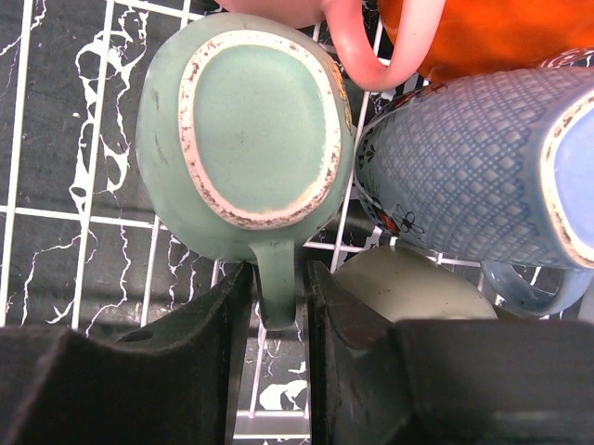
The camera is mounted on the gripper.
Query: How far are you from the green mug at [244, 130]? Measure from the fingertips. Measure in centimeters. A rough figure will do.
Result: 6cm
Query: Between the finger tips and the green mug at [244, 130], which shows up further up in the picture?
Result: The green mug at [244, 130]
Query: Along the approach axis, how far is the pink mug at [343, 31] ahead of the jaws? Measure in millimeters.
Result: 57mm
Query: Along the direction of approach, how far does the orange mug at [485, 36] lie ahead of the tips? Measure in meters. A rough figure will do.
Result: 0.04m
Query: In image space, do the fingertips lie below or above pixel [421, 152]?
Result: Below
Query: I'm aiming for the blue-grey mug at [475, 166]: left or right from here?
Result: Right
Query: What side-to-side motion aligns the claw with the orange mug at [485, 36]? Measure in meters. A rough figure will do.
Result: 0.07m to the right
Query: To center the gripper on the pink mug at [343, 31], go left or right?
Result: Right
